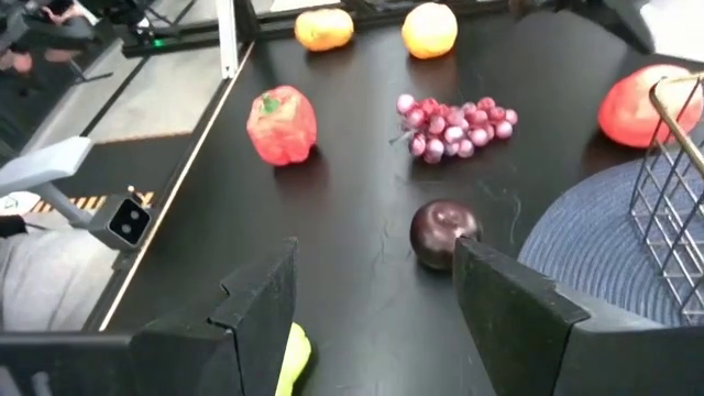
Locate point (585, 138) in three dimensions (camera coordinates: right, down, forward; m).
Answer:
(0.247, -0.060, 0.370)

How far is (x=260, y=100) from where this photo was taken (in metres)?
0.399

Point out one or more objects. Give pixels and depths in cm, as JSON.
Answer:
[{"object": "dark plum", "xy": [442, 233], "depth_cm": 28.1}]

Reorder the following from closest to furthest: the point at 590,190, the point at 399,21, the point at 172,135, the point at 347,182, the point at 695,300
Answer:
the point at 695,300 < the point at 590,190 < the point at 347,182 < the point at 399,21 < the point at 172,135

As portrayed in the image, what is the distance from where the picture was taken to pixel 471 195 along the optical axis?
354 millimetres

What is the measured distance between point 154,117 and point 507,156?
2378mm

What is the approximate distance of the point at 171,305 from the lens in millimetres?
341

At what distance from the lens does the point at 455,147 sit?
0.367 meters

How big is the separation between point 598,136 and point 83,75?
3.597m

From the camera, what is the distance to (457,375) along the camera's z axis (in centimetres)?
25.8

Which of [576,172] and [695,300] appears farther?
[576,172]

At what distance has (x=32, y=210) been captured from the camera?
182.9 centimetres

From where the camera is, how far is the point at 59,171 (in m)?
0.687

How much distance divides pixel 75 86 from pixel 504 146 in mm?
3412

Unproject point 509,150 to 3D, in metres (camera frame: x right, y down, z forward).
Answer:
(0.171, -0.048, 0.380)

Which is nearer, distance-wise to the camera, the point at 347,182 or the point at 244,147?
the point at 347,182

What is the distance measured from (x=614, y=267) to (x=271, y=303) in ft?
1.012

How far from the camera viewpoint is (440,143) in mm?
361
